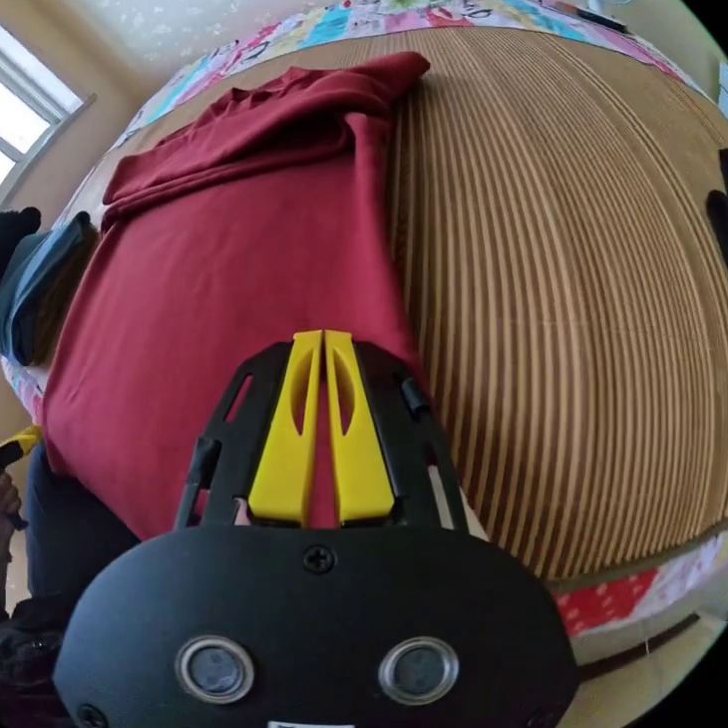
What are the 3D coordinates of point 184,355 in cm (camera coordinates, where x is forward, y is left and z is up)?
(15.6, 11.5, 0.4)

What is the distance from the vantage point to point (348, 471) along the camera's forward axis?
70mm

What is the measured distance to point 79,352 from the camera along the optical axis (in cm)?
18.3

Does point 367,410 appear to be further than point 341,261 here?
No

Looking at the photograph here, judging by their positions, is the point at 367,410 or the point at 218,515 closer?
the point at 218,515

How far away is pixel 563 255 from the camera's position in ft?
0.462

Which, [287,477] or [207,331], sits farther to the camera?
[207,331]

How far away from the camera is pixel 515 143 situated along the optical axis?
16.8 cm

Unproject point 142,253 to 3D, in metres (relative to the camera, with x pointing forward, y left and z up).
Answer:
(0.199, 0.211, 0.105)

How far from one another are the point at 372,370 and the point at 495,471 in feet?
0.261

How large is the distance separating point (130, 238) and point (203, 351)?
0.207 meters

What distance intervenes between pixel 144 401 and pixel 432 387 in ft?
0.605

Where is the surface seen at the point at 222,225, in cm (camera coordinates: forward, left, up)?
(18.1, 10.7, 10.7)

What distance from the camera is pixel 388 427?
0.267 ft

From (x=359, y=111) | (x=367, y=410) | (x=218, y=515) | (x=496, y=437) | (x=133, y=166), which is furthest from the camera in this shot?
(x=133, y=166)

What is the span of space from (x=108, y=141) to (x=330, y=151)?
1636 mm

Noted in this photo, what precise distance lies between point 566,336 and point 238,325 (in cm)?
18.8

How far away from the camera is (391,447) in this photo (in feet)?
0.250

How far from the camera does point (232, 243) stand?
17.4cm

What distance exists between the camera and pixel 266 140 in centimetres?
19.4

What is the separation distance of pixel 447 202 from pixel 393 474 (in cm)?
17.3

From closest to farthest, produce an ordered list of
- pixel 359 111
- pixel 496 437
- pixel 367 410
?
pixel 367 410, pixel 496 437, pixel 359 111

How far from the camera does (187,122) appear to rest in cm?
34.9
